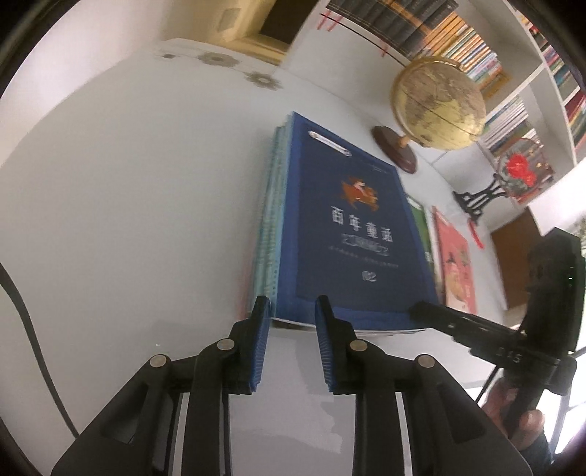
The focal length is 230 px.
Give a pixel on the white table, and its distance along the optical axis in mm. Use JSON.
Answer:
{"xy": [128, 202], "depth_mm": 155}

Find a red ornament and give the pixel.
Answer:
(521,173)

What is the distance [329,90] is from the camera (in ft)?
1.43

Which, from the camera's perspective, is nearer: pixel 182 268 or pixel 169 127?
pixel 182 268

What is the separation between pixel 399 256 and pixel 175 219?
8.00 inches

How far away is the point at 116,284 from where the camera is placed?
12.8 cm

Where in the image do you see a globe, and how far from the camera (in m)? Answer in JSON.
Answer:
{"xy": [436, 103], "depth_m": 0.262}

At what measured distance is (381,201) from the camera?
0.22 metres

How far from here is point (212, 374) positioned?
0.06 m

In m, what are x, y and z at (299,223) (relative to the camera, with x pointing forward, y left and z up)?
(0.161, -0.006, 0.014)

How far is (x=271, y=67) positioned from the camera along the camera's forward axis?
0.39 metres

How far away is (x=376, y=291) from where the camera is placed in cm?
16.6

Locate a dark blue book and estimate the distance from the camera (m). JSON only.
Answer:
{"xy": [349, 227], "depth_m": 0.184}

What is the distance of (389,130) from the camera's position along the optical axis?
0.44 meters

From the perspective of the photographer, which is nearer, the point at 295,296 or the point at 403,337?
the point at 295,296

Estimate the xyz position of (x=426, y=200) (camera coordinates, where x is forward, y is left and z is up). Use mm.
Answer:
(407, -285, 91)

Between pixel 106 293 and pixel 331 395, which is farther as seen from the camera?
pixel 331 395

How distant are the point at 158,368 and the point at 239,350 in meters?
0.03

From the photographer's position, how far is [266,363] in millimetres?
154

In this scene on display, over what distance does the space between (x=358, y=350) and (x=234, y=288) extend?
118 mm

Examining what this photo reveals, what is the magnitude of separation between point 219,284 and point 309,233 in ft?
0.26
